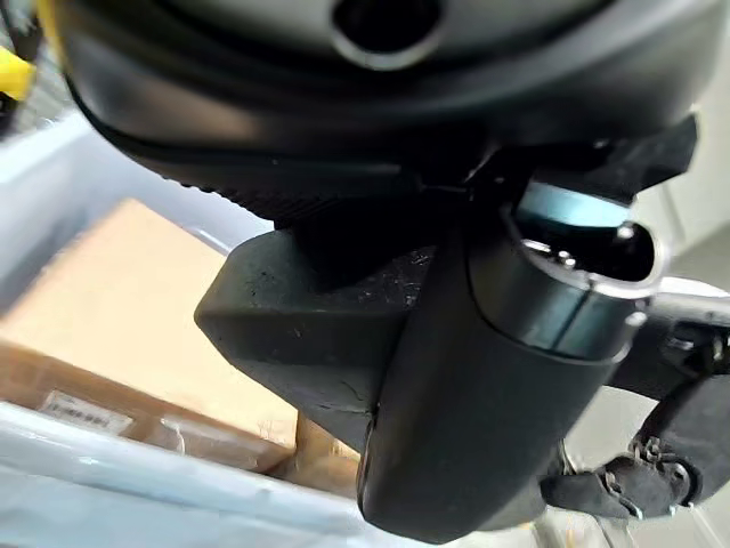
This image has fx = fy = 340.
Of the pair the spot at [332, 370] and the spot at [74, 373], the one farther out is the spot at [74, 373].
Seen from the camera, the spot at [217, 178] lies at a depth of 2.4 inches.
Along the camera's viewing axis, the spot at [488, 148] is 2.2 inches out.
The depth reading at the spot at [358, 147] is 2.2 inches.
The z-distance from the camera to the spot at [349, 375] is 3.8 inches.
